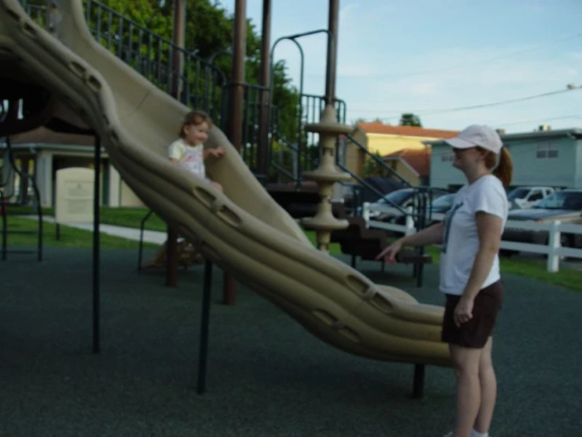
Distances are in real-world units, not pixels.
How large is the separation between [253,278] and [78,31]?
2894 mm

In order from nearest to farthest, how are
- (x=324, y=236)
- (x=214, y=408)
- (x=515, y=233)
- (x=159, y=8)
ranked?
1. (x=214, y=408)
2. (x=324, y=236)
3. (x=515, y=233)
4. (x=159, y=8)

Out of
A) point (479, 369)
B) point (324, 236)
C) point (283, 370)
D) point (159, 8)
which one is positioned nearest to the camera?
point (479, 369)

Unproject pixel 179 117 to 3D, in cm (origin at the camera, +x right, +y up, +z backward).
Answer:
(-86, 78, -566)

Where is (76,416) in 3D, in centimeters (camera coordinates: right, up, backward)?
(-118, -109, -404)

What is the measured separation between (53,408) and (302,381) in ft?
5.41

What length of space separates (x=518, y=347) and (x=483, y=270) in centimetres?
351

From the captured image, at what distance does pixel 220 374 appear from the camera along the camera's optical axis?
510 centimetres

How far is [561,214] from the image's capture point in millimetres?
15227

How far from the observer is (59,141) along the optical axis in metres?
31.6

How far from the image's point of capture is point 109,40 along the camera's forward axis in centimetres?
682

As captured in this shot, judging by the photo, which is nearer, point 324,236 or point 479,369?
point 479,369

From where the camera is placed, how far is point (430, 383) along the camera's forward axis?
5066mm

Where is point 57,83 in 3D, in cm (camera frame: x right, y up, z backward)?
(-156, 90, -490)

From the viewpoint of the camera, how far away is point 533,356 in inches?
237

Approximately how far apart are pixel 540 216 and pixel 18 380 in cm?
1268

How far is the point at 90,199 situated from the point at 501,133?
90.3ft

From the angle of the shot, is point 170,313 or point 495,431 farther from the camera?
point 170,313

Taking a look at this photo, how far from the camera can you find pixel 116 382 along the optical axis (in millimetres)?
4793

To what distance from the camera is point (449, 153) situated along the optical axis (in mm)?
40656

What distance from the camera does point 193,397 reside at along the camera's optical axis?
4512mm

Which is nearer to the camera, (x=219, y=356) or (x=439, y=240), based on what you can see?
(x=439, y=240)

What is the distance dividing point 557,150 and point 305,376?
31320 mm
